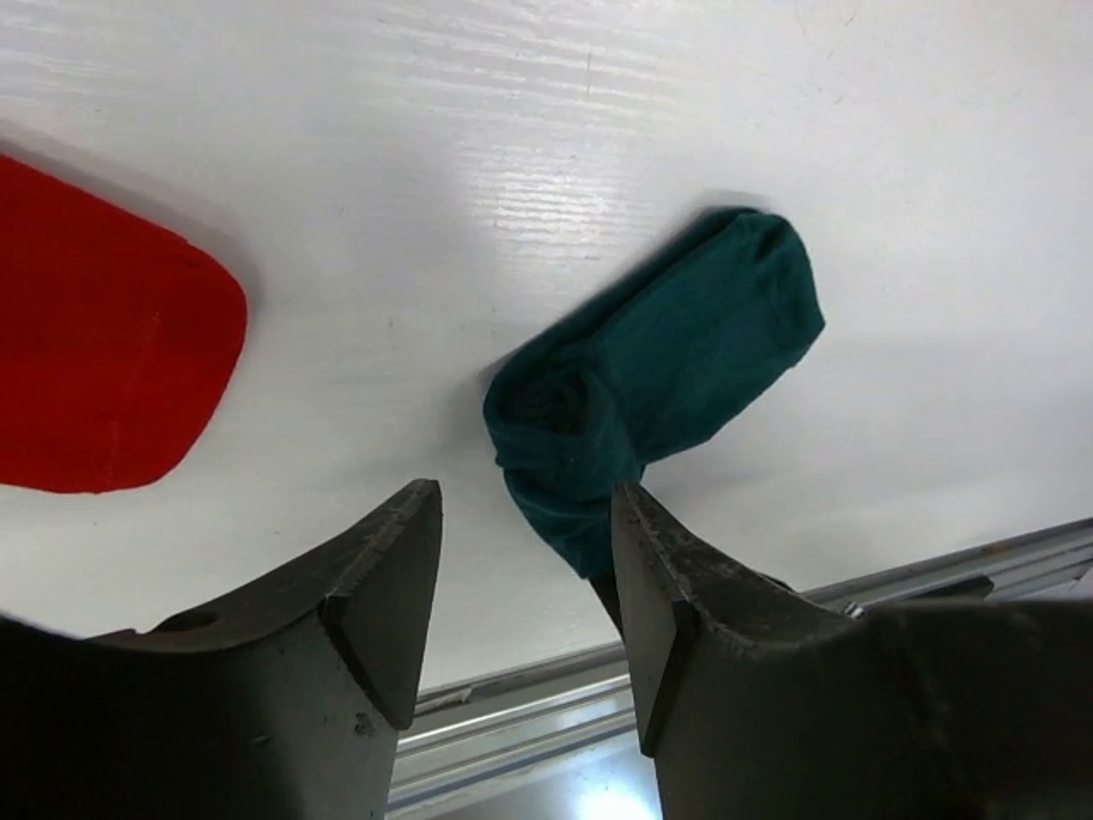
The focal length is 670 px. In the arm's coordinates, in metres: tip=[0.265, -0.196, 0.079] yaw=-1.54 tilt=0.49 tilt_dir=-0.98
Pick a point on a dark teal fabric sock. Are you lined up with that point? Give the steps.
Dark teal fabric sock: at (646, 371)
Spot straight below the gripper: (432, 345)
Gap right in the image ~ 0.071 m
Gap up in the image ~ -0.023 m
Image right, in the arm's axes = (cos(yaw), sin(yaw)) = (cos(-1.54), sin(-1.54)) = (0.031, -1.000)
Image up, in the arm's axes = (-sin(yaw), cos(yaw)) = (1.000, 0.031)
Move = gap right * image right + gap up * image up = 0.071 * (0.031, -1.000) + (-0.023) * (1.000, 0.031) = (-0.021, -0.072) m
Target = tip + move = (0.265, -0.196) + (-0.021, -0.072) = (0.244, -0.268) m
Length of the move = sqrt((-0.021)**2 + (-0.072)**2) = 0.075 m
Lined up (within 0.02 m)? 0.075 >= 0.02, so no
